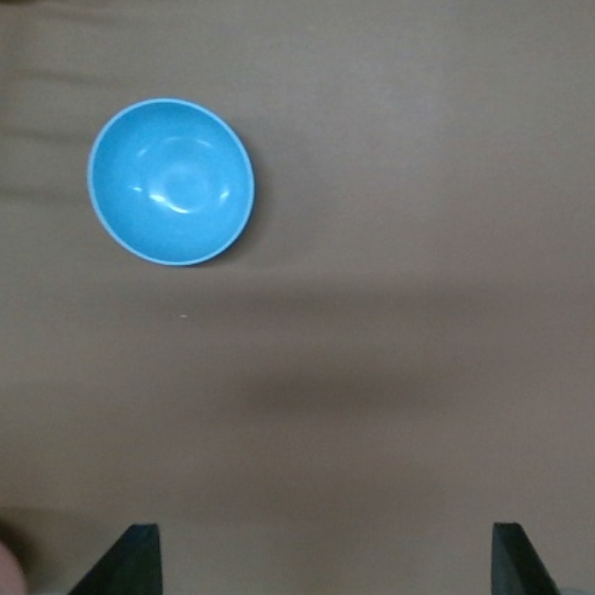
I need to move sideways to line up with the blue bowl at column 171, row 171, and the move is 160 mm left.
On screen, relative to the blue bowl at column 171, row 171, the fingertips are lower.
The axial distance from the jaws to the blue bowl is 346 mm.
